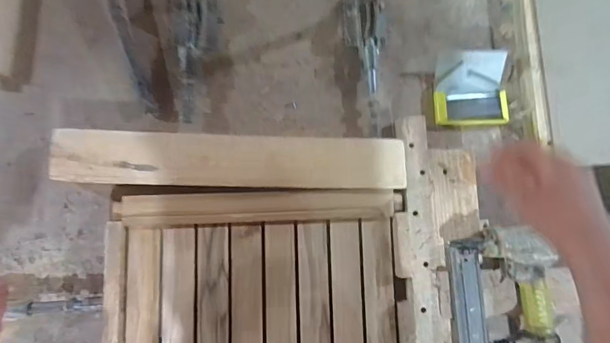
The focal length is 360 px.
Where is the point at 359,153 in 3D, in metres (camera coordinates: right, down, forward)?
(0.085, -0.028, 0.562)

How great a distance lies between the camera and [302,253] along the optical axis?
562 mm

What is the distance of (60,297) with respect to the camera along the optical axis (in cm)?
54.9

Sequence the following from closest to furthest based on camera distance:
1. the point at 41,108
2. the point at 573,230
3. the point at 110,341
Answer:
the point at 573,230 < the point at 110,341 < the point at 41,108

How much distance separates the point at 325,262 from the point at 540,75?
1.590 ft

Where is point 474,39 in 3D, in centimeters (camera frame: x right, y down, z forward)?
(30.9, -24.0, 65.1)

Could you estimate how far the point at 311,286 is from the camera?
558 mm

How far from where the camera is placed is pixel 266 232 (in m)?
0.560

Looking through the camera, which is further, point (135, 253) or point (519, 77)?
point (519, 77)

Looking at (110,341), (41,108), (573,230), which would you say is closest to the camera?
(573,230)

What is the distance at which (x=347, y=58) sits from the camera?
629 millimetres

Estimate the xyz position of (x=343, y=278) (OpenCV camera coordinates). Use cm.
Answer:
(6.1, 16.9, 56.4)

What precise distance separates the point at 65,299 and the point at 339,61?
586 mm

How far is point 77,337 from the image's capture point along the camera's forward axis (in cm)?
54.7

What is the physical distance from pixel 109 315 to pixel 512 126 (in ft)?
2.362

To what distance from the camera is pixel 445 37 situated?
2.150ft

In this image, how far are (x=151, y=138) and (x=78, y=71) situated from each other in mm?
196

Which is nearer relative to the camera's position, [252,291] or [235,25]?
[252,291]

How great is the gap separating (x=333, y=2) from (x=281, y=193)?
35.2 cm

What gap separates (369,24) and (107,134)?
0.447 metres

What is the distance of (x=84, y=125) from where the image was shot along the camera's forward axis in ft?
1.887

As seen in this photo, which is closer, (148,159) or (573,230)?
(573,230)

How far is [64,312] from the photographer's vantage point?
1.795 feet
